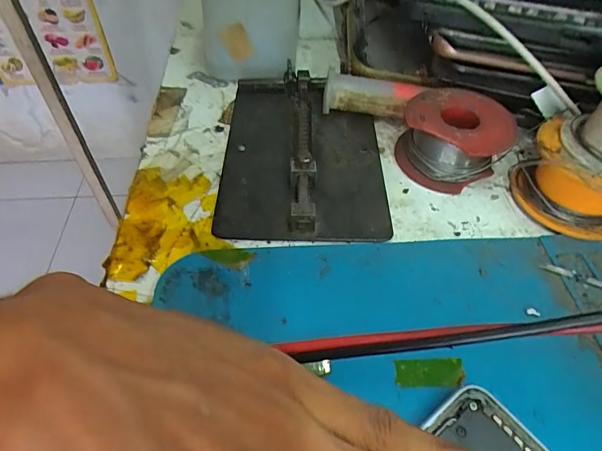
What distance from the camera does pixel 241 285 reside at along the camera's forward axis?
162 mm

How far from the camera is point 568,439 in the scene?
13.3 cm

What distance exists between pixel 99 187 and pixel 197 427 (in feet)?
4.347

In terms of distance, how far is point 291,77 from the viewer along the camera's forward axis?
9.04 inches

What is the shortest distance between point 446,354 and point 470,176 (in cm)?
9.5

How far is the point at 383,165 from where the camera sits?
20.9 centimetres

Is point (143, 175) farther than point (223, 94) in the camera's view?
No

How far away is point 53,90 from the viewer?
0.996 metres

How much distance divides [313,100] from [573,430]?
0.182 metres

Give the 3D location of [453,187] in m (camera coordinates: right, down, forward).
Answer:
(0.074, -0.018, 0.201)

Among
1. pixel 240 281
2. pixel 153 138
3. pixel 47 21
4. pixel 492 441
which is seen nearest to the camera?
pixel 492 441

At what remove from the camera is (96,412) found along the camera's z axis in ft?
0.294

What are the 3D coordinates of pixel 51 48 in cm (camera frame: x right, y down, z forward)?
(-83.0, -59.1, 137.8)

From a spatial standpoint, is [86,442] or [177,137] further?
[177,137]

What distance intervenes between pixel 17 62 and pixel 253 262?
5.279ft

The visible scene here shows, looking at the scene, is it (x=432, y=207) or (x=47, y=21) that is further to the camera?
(x=47, y=21)

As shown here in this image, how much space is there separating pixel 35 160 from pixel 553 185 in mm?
1824

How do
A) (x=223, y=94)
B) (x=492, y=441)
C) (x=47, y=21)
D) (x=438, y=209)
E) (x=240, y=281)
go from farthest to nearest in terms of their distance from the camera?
1. (x=47, y=21)
2. (x=223, y=94)
3. (x=438, y=209)
4. (x=240, y=281)
5. (x=492, y=441)

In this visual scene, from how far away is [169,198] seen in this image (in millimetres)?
191

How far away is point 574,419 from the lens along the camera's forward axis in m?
0.136

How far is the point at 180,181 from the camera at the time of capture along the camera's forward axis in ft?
0.653

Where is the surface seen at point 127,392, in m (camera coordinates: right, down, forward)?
(-0.039, 0.038, 0.094)

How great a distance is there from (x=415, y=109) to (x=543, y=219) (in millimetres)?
78
